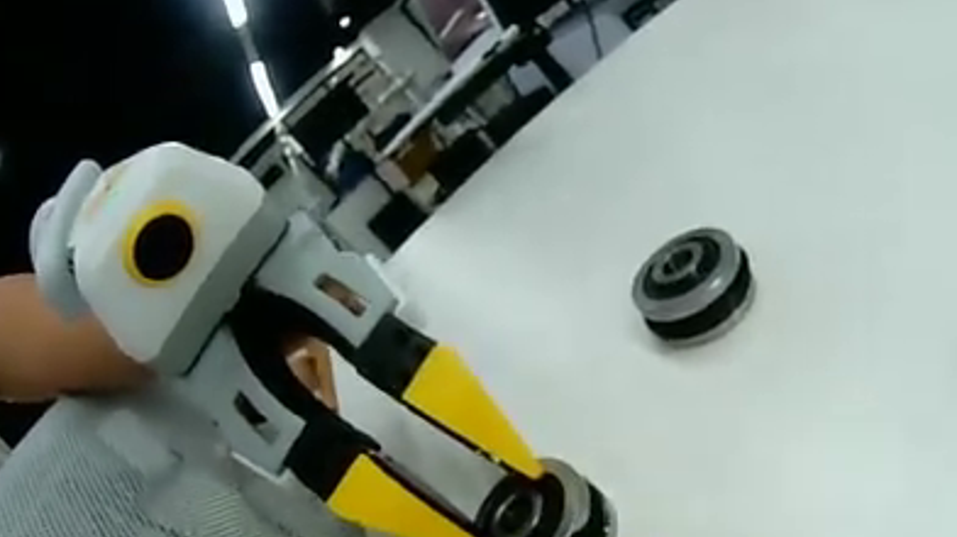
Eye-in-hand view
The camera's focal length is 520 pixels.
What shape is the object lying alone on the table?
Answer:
Short, round cylinder
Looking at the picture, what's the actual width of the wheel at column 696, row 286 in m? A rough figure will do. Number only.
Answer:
0.04
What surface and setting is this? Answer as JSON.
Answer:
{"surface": "plain white tabletop", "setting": "indoor workspace"}
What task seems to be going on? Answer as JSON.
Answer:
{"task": "gripping or picking up a round metal and black part"}
